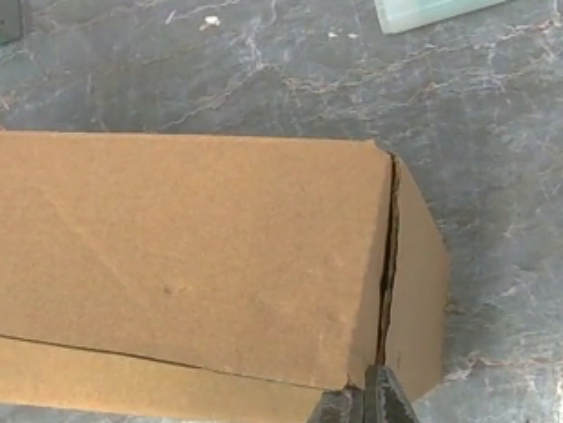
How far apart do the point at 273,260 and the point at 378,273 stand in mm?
25

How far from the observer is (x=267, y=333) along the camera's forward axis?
15.6 centimetres

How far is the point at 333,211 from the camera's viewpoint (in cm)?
16.9

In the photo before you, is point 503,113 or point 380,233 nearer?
point 380,233

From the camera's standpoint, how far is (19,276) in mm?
181

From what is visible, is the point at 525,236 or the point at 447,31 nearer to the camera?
the point at 525,236

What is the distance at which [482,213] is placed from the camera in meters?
0.323

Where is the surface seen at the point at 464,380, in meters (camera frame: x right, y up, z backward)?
(0.083, -0.077, -0.313)

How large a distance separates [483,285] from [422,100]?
3.67 inches

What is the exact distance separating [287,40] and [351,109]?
0.162 ft

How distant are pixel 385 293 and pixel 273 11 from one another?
0.765ft

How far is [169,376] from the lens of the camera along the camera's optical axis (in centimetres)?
16.4

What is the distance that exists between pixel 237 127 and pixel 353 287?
0.222 meters

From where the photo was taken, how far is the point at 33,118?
0.404m

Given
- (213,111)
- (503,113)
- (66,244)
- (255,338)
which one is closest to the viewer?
(255,338)

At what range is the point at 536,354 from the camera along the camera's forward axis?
1.000 feet

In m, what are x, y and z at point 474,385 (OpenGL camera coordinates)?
(0.088, -0.079, -0.311)

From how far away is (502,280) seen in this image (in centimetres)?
31.5

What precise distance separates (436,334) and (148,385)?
16.0 cm

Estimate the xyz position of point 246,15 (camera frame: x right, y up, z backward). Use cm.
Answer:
(-1.7, 9.8, -37.6)

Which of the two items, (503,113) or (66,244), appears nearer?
(66,244)

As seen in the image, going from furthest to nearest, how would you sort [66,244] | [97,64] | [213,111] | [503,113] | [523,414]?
[97,64]
[213,111]
[503,113]
[523,414]
[66,244]

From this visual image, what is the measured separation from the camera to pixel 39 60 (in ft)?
1.341
